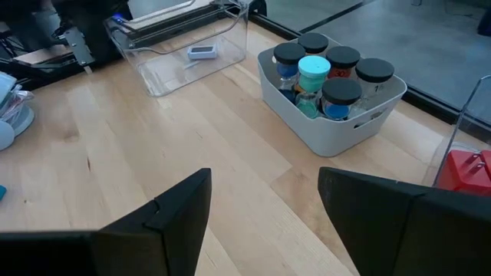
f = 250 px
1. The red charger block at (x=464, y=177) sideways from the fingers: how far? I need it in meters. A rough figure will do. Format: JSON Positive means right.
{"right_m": 0.22}
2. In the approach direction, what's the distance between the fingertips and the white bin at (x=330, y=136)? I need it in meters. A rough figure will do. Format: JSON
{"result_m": 0.21}
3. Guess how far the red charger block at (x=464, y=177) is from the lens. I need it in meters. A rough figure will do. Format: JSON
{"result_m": 0.26}
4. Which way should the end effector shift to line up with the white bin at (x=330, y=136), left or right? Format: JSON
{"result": "right"}
